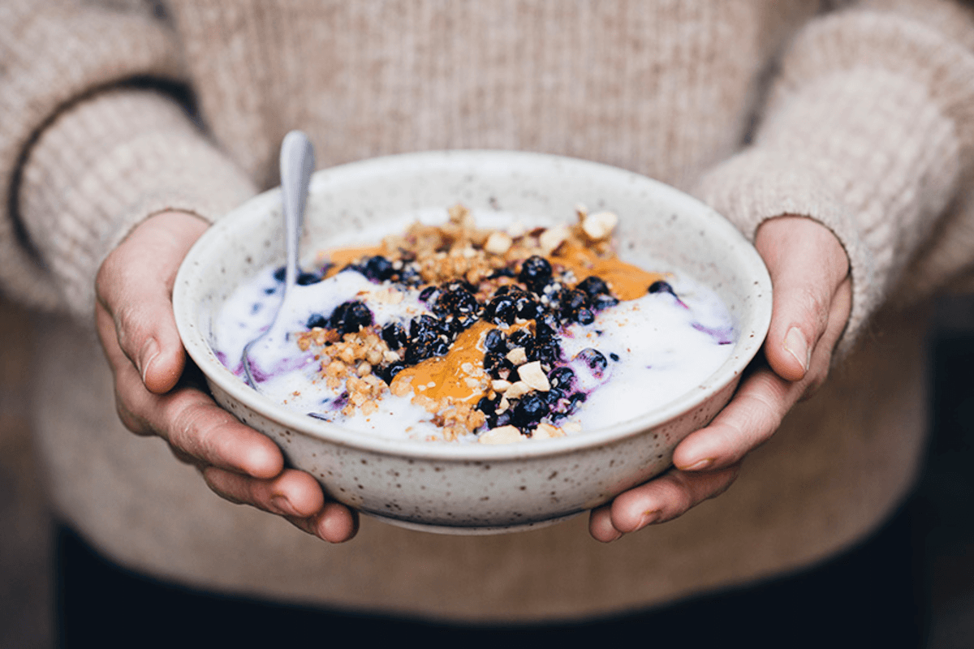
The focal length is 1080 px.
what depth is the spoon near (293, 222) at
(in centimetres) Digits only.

38.6

